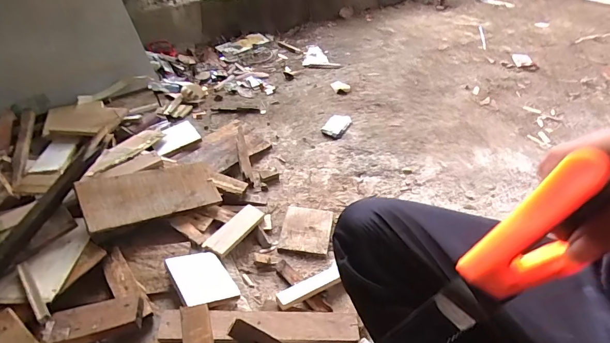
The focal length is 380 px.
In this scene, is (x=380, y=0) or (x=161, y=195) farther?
(x=380, y=0)

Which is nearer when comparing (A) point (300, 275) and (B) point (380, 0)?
(A) point (300, 275)

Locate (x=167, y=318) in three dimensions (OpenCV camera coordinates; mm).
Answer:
(-239, 255, 650)

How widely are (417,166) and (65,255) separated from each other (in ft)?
2.966

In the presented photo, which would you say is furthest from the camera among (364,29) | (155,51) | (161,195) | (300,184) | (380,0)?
(380,0)

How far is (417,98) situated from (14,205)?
1282mm

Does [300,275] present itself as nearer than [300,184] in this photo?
Yes

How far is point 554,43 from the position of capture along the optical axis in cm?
181.3

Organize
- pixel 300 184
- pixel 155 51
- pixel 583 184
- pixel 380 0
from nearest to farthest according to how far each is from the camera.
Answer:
pixel 583 184
pixel 300 184
pixel 155 51
pixel 380 0

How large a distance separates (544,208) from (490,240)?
1.37 inches

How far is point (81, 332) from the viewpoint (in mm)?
632

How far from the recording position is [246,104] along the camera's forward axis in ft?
4.563

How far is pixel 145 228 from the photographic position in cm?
82.1

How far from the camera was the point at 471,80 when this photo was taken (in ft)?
5.071

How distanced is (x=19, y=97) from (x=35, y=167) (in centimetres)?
34.8

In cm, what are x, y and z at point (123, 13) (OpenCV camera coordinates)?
(-67.8, -59.1, 140.0)

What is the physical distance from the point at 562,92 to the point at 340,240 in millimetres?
1391

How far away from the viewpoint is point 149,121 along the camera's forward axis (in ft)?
3.901

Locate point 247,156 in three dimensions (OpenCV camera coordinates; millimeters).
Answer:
(-167, -44, 1087)

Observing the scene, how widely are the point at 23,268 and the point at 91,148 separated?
0.277 m

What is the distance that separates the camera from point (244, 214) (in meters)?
0.906

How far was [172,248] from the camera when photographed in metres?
0.799

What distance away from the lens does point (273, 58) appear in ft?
5.490
